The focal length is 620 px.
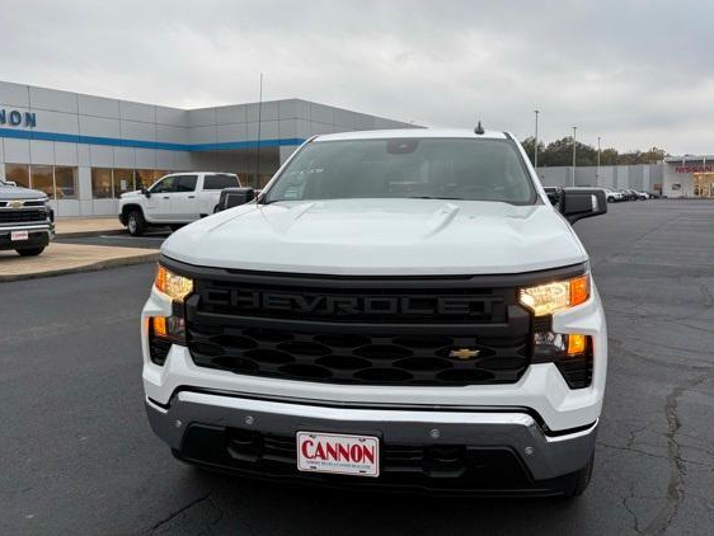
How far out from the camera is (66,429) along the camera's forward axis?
391cm

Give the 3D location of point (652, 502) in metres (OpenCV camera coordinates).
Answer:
(1.42, 1.12, 3.01)

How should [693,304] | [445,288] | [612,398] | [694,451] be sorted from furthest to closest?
[693,304] → [612,398] → [694,451] → [445,288]

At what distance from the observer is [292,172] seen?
429 cm

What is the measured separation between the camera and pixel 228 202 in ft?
14.0

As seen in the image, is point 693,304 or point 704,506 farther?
point 693,304

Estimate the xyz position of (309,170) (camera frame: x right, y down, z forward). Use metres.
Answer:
(-0.32, -0.66, 4.23)

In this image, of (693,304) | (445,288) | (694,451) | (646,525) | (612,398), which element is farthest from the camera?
(693,304)

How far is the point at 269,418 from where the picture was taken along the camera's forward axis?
2.35m

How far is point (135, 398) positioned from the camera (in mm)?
4457

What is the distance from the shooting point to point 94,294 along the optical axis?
29.4 ft

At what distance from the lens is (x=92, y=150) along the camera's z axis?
28.7 meters

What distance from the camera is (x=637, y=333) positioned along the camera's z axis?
21.4ft

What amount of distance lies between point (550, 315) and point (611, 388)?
2.77 meters

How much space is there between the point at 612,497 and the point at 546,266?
143 centimetres

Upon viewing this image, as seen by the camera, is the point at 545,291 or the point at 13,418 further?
the point at 13,418

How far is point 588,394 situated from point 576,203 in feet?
6.45

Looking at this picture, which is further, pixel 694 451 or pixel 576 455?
pixel 694 451

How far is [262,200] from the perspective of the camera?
4.02m

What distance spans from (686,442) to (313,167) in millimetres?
2898

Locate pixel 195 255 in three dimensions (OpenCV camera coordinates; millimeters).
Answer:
(-665, -50, 2566)

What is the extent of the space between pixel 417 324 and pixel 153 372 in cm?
118

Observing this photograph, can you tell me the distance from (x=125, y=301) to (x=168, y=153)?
26.0 m
